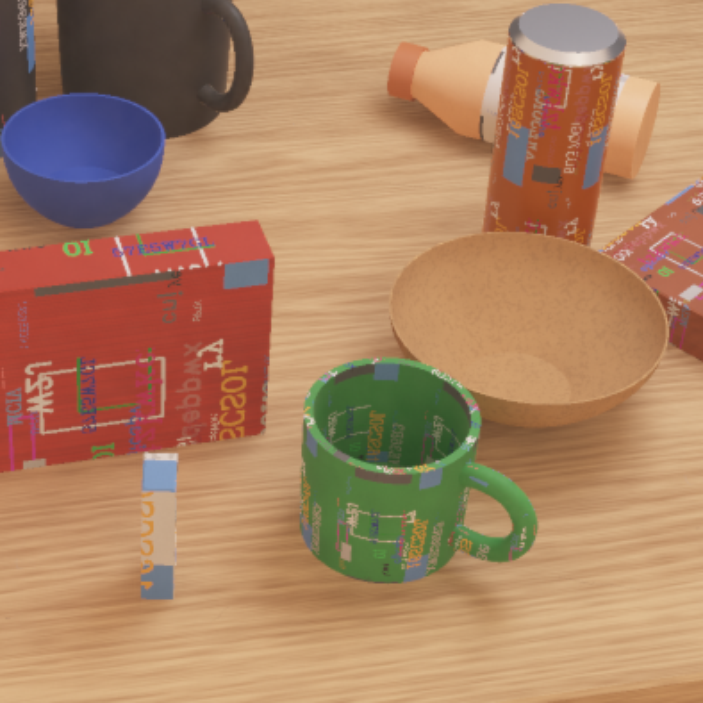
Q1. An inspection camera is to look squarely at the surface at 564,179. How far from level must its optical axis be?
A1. Approx. 0°

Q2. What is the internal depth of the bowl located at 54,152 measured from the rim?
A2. Approx. 35 millimetres

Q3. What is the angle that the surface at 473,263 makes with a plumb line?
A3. Approx. 30°

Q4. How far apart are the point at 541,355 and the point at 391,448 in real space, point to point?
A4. Approx. 111 millimetres

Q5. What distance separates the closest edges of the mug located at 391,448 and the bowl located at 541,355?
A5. Approx. 15 millimetres

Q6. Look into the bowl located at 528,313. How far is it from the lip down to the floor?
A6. Approx. 42 millimetres

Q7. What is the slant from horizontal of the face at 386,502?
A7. Approx. 89°

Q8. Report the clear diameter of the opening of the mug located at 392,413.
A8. Approx. 63 millimetres

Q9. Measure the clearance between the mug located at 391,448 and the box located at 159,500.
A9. Approx. 53 millimetres

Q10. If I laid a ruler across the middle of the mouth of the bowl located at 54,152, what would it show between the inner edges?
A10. Approx. 78 millimetres

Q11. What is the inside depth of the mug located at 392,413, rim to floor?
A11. Approx. 54 millimetres

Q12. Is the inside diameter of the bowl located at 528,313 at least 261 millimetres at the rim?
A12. No

